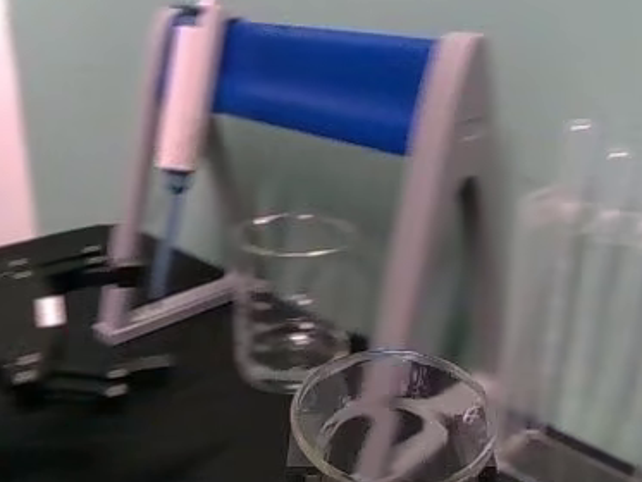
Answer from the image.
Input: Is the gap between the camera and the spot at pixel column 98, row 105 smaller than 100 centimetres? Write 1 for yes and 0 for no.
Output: 1
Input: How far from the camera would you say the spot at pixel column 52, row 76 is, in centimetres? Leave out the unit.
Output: 92.6
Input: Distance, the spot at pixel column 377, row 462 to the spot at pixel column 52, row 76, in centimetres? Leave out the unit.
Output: 89.1
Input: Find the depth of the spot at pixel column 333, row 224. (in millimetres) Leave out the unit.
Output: 540
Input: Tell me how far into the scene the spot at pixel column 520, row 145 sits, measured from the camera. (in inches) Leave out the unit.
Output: 17.7
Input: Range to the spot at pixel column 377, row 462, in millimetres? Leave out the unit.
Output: 166
